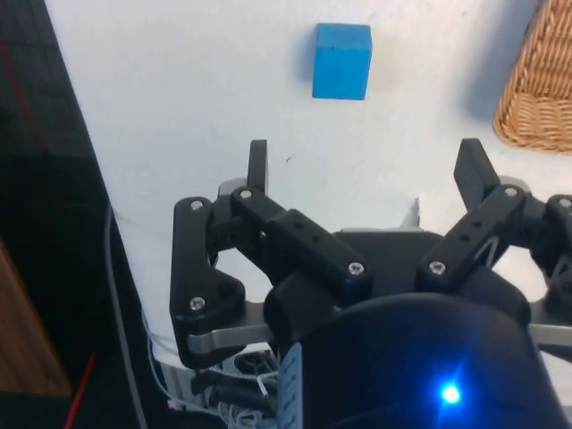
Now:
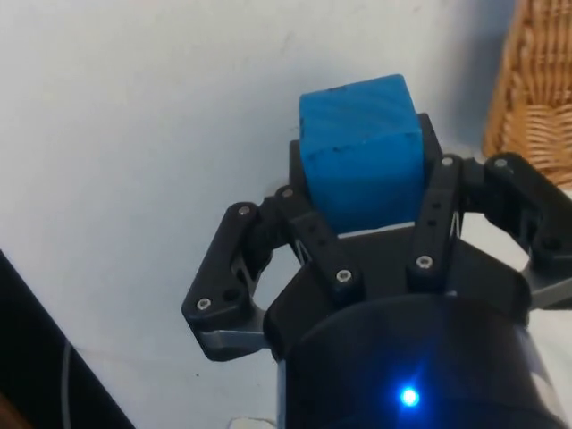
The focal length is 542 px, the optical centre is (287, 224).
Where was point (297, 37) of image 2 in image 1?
[382, 15]
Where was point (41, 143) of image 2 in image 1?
[162, 56]
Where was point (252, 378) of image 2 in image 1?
[259, 277]
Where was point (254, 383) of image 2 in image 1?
[259, 282]
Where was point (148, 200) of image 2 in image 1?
[230, 117]
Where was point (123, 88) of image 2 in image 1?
[243, 26]
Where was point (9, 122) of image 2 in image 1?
[142, 35]
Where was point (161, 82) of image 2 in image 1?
[273, 28]
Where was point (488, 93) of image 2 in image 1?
[496, 80]
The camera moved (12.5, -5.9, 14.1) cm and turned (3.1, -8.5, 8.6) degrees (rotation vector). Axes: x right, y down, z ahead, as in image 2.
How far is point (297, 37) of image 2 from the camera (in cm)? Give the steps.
Same point in image 1: (382, 15)
Lens distortion: small
Without the rotation = (382, 15) rotated by (-3.1, 8.5, -8.6) degrees = (433, 24)
Shift in x = 433 - 297 = 136 px
Pixels from centre = 433 - 287 = 146 px
Depth = (focal length * move right - pixels from centre * move ahead) / shift = (542 * 12.5 - 146 * 14.1) / 136 = (6775 - 2058.6) / 136 = 4716.4 / 136 = 34.7 cm
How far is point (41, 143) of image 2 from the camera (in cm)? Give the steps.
Same point in image 1: (162, 56)
Lens distortion: small
Without the rotation = (162, 56) rotated by (-3.1, 8.5, -8.6) degrees = (225, 105)
Shift in x = 225 - 41 = 184 px
Pixels from centre = 225 - 287 = -62 px
Depth = (focal length * move right - pixels from centre * move ahead) / shift = (542 * 12.5 - (-62) * 14.1) / 184 = (6775 - (-874.2)) / 184 = 7649.2 / 184 = 41.6 cm
